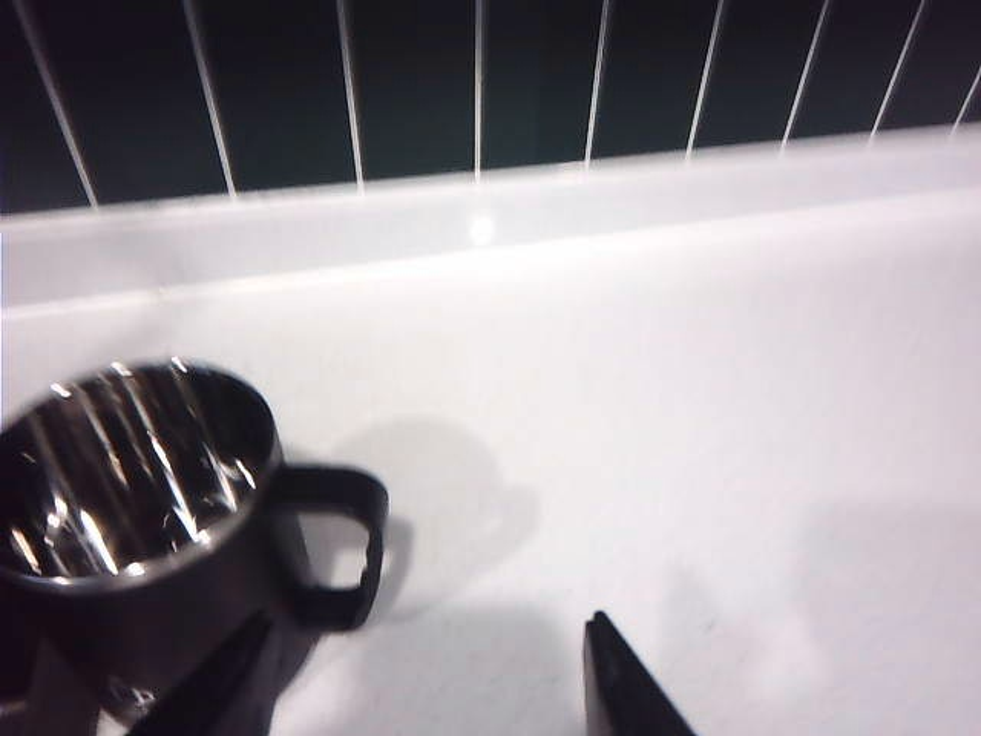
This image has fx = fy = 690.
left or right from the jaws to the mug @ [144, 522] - Left.
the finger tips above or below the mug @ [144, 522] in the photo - Below.
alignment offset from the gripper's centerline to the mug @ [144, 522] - Left by 11.8 centimeters / down by 9.4 centimeters.
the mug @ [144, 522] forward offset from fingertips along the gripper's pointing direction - 11.7 centimeters.
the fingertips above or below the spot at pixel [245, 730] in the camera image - Above.
